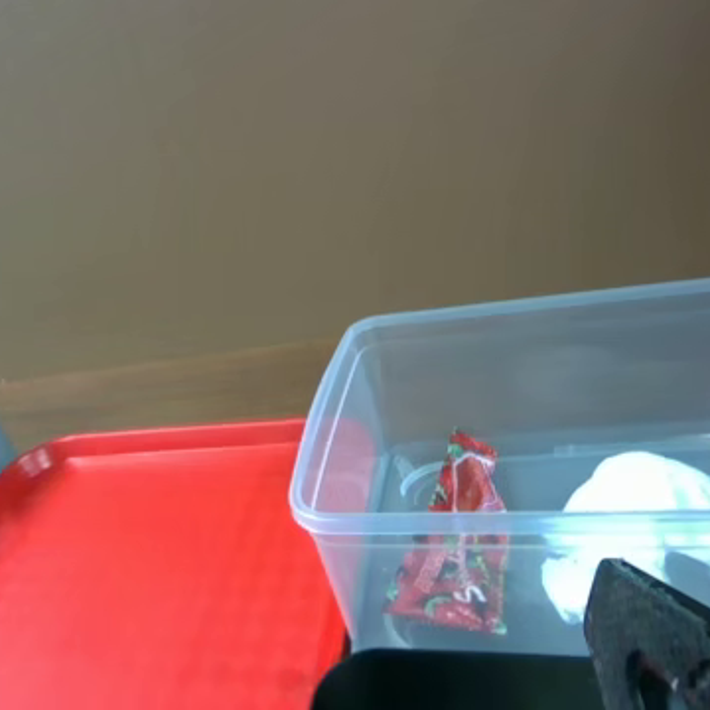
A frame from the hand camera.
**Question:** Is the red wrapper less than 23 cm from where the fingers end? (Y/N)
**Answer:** Y

